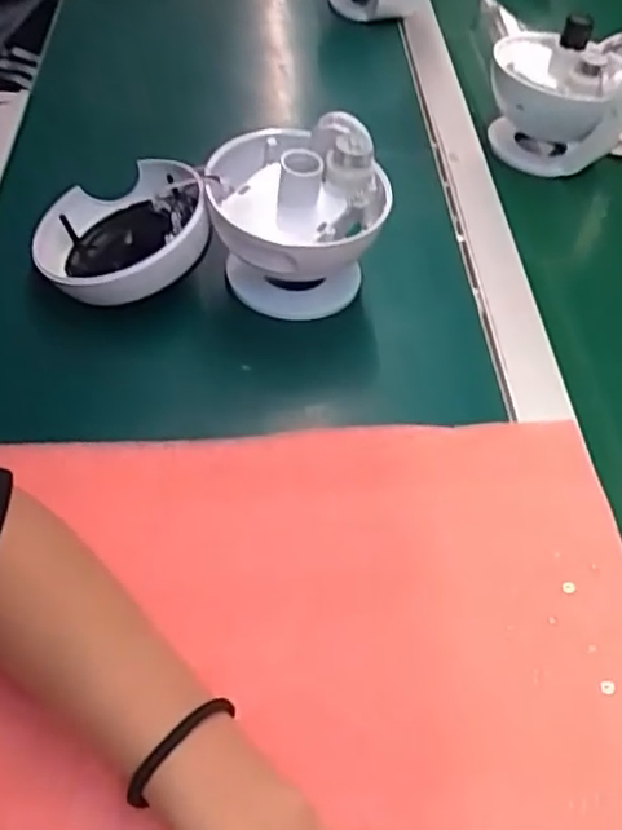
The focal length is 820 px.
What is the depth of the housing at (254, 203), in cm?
54.5
